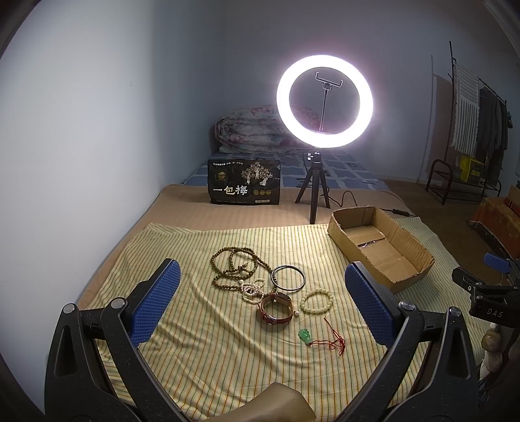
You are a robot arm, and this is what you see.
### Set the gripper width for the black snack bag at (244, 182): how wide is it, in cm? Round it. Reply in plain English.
The black snack bag at (244, 182) measures 15cm across.

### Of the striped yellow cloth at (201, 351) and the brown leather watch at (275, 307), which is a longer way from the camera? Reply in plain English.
From the camera's viewpoint, the farther of the striped yellow cloth at (201, 351) and the brown leather watch at (275, 307) is the brown leather watch.

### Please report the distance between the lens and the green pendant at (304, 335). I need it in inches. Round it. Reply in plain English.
In camera coordinates, the green pendant at (304, 335) has a depth of 11in.

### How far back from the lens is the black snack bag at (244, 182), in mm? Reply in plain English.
The black snack bag at (244, 182) lies at roughly 646mm from the camera.

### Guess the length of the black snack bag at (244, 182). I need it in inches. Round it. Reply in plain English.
A ruler laid along the black snack bag at (244, 182) would read about 9in.

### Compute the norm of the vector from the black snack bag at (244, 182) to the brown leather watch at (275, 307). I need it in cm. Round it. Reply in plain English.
The segment joining the black snack bag at (244, 182) and the brown leather watch at (275, 307) has a length of 42cm.

